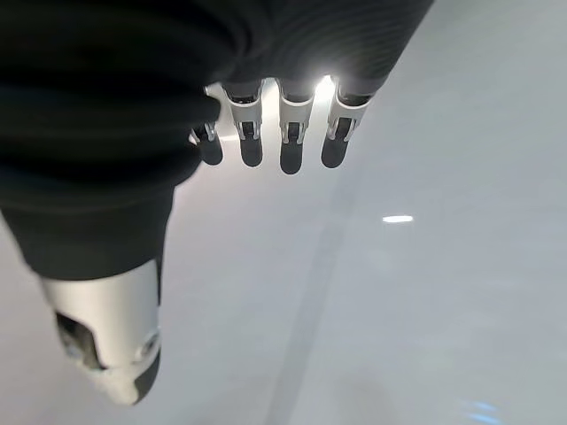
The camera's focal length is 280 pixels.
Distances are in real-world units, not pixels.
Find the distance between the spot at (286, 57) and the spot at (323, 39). 1.2 cm
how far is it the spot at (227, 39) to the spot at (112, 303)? 6.8 cm
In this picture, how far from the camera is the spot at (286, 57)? 8.3 cm
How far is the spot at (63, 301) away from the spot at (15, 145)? 3.7 cm
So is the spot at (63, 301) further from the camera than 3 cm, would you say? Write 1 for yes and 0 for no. 1
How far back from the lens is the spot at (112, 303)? 6.9 cm
